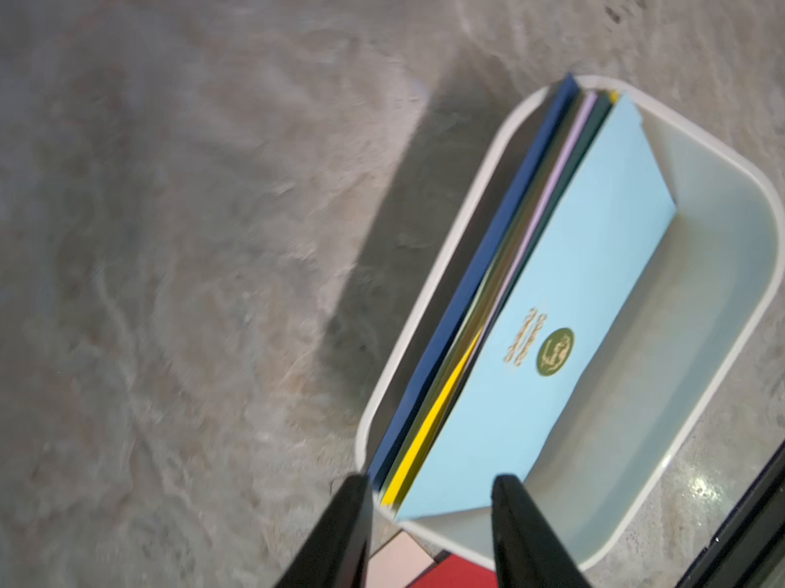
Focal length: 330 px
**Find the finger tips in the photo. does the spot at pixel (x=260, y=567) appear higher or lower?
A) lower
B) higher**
A

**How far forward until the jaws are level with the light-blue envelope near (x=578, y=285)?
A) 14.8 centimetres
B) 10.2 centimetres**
B

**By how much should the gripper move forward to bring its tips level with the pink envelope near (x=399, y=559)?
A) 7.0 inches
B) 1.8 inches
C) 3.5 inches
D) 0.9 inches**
C

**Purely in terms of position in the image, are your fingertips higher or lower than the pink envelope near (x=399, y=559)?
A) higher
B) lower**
A

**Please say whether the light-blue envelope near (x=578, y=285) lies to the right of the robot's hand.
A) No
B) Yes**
B

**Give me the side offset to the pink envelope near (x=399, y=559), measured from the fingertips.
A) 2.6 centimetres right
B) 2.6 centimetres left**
B

